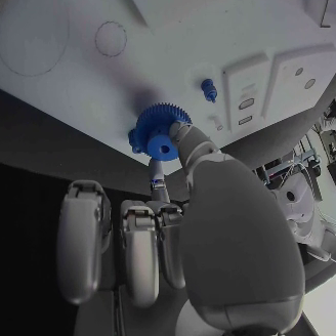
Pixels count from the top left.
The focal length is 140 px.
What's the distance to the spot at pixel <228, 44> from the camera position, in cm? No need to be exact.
10 cm
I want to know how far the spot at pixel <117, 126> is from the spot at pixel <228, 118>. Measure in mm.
154 mm
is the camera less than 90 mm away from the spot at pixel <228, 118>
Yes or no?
No
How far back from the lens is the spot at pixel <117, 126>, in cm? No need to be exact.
16 cm
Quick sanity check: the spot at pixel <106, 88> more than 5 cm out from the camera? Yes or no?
Yes
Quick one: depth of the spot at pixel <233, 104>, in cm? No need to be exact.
16 cm
